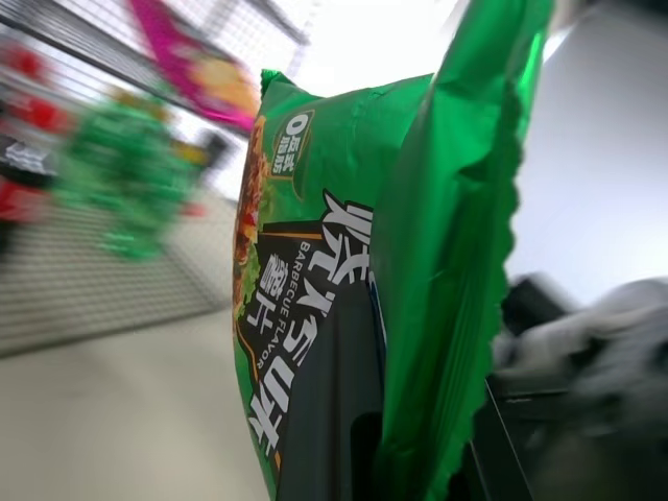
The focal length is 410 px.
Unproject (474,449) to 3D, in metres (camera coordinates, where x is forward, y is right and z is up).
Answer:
(0.063, 0.022, -0.030)

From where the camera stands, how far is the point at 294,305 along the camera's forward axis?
12.4 centimetres

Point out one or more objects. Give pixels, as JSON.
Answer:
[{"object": "bag", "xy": [434, 271]}]

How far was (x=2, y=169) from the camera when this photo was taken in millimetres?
299

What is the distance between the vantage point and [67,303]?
0.39m

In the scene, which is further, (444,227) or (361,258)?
(361,258)

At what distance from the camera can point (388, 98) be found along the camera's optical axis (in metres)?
0.11

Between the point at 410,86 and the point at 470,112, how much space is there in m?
0.05

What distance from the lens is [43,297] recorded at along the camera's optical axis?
372 millimetres

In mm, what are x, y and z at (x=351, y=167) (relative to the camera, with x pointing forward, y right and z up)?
(112, 5, 24)

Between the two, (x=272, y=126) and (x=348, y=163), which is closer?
(x=348, y=163)

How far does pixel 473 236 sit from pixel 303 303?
2.70 inches

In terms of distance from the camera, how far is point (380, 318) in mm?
75

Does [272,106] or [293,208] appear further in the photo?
[272,106]

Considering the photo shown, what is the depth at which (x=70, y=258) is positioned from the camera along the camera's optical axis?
17.42 inches

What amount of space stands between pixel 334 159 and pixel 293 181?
2.3 cm

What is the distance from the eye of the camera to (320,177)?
0.405ft
